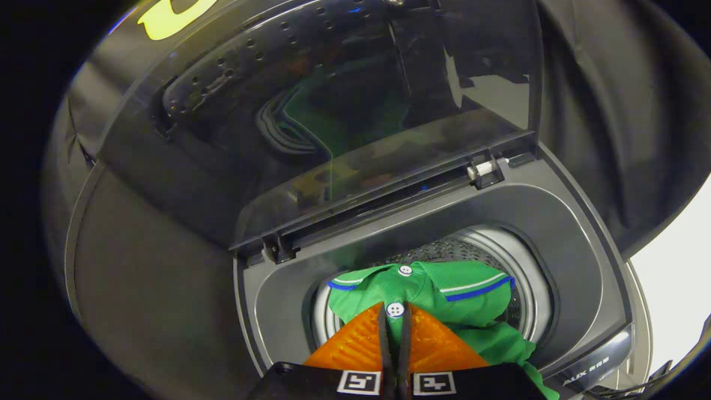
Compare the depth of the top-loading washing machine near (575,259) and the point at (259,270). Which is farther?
The point at (259,270)

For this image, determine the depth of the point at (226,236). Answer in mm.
260 millimetres

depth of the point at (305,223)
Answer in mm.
257 millimetres

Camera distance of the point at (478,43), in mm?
119 millimetres

